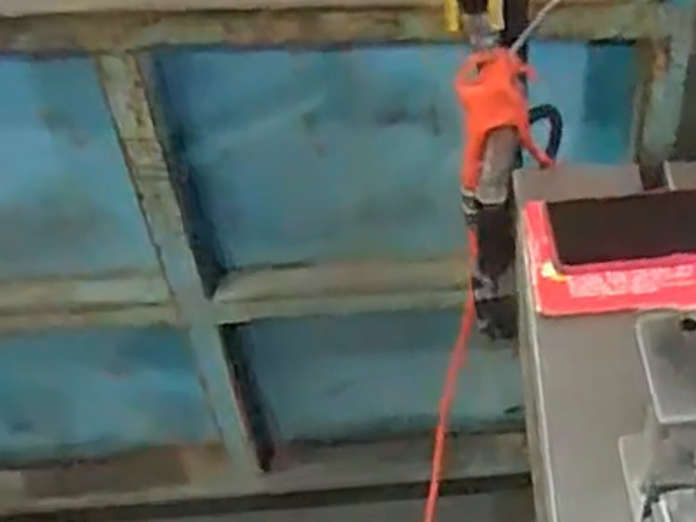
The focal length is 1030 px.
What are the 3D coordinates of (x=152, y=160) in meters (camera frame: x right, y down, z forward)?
(-0.211, -0.112, 1.197)

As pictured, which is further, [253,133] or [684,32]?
[253,133]

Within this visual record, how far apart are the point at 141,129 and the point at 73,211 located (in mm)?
207

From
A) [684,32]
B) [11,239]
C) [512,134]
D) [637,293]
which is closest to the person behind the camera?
[637,293]

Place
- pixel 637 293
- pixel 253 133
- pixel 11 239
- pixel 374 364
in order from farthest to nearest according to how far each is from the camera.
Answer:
pixel 374 364
pixel 11 239
pixel 253 133
pixel 637 293

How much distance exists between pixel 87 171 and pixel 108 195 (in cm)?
4.0

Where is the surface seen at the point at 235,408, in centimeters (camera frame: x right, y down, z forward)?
(-16.0, 21.7, 158.9)

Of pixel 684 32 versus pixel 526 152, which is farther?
pixel 684 32

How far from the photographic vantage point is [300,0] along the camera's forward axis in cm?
102.8

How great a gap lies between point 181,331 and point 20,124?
13.40 inches

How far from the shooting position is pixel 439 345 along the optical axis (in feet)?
4.817

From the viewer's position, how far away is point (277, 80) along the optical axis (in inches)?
45.33

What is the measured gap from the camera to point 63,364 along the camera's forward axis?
1.495 metres

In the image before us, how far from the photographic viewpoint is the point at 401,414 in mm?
1619

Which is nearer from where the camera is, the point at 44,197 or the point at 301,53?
the point at 301,53

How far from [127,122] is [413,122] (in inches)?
12.04

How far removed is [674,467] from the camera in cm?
57.9

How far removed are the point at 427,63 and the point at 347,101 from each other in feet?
0.370

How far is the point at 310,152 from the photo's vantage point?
1.229 metres

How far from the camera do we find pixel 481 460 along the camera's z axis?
5.531 ft

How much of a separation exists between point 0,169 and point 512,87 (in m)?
0.673

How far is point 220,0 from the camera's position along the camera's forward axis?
1.047m

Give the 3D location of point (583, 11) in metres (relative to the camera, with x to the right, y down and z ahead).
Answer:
(0.239, -0.255, 1.018)
